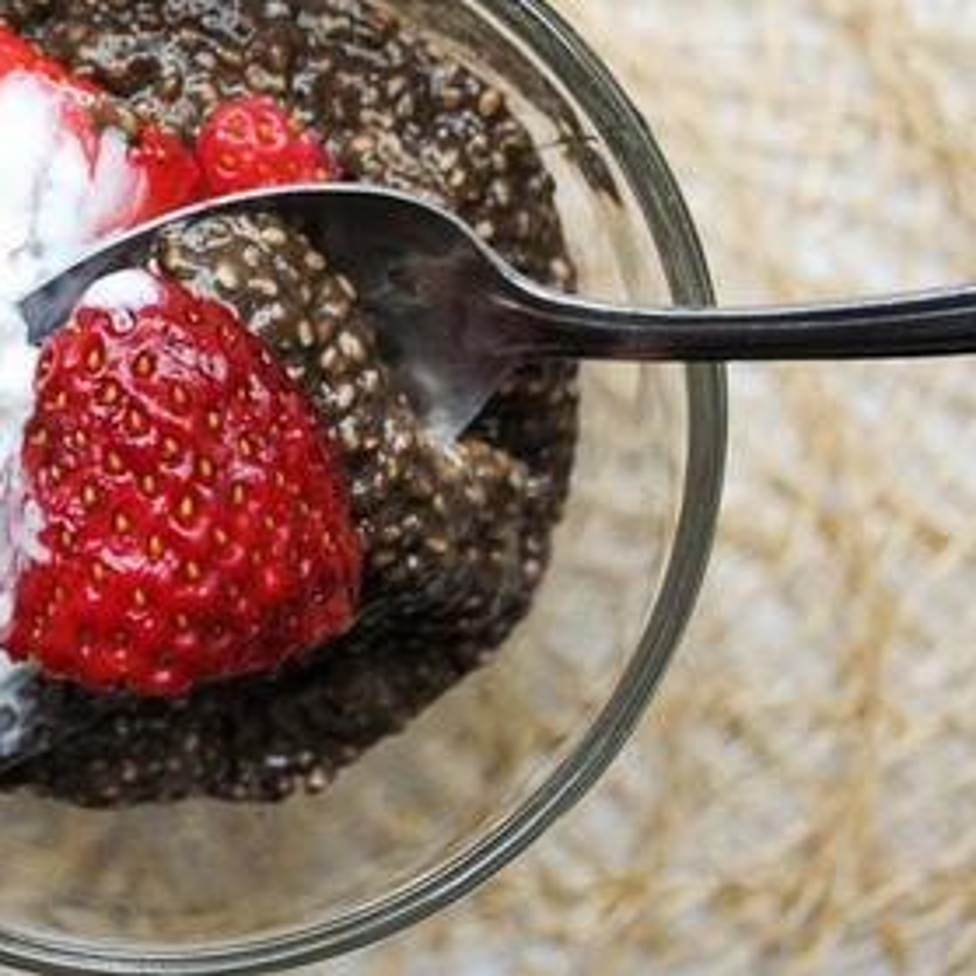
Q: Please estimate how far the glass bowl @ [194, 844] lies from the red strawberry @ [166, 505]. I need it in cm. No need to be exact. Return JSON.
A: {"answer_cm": 7}
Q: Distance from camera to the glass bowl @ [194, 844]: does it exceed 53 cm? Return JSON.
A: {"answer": false}
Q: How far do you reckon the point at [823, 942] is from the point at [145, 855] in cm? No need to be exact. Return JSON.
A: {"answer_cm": 8}
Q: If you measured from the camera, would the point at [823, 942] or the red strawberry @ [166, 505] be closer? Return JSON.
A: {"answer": "red strawberry @ [166, 505]"}
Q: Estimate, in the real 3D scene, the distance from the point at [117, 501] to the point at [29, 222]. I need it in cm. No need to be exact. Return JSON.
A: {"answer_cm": 3}
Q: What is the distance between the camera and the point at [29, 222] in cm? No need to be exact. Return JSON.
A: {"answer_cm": 32}
